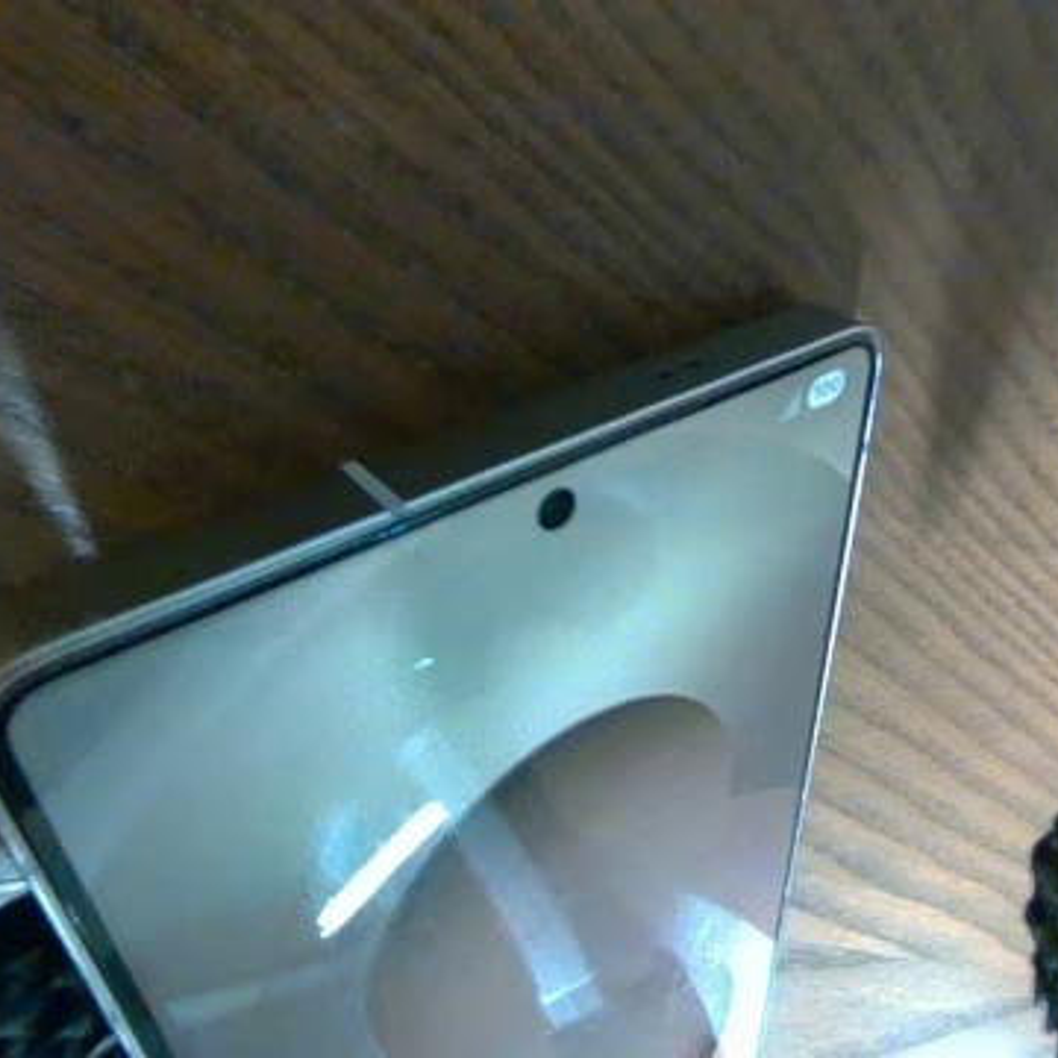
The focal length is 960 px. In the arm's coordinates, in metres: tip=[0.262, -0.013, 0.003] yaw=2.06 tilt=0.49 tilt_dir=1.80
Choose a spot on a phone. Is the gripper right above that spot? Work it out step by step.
Phone: pixel (386, 736)
Spot straight below the gripper: (589, 812)
Offset right in the picture ≈ -0.019 m
Offset up in the picture ≈ 0.022 m
Picture right, in the arm's axes = (cos(yaw), sin(yaw)) = (cos(2.06), sin(2.06)) = (-0.470, 0.883)
Picture up, in the arm's axes = (-sin(yaw), cos(yaw)) = (-0.883, -0.470)
Move = offset right * picture right + offset up * picture up = -0.019 * (-0.470, 0.883) + 0.022 * (-0.883, -0.470) = (-0.010, -0.027) m
Goal = tip + move = (0.262, -0.013) + (-0.010, -0.027) = (0.252, -0.040) m
Length of the move = sqrt((-0.010)^2 + (-0.027)^2) = 0.029 m
Lined up (within 0.02 m)? 0.029 >= 0.02, so no
